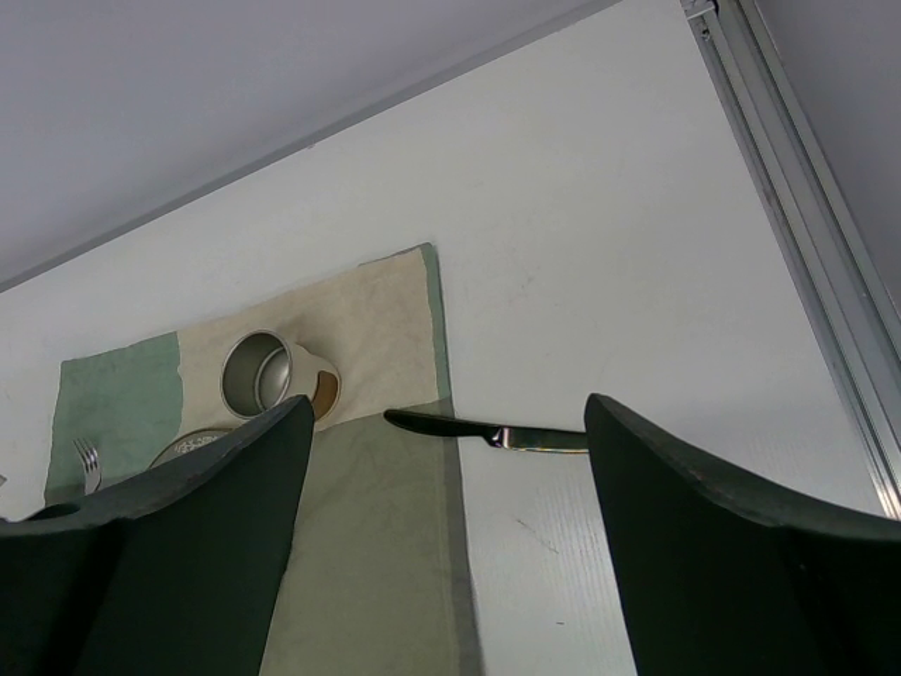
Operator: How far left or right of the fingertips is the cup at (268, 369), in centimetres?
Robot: Left 17.4 centimetres
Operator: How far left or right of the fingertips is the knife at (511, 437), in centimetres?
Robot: Right 5.0 centimetres
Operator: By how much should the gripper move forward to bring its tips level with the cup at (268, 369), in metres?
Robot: Approx. 0.232 metres
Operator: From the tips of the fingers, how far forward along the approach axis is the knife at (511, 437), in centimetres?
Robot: Approx. 14.5 centimetres
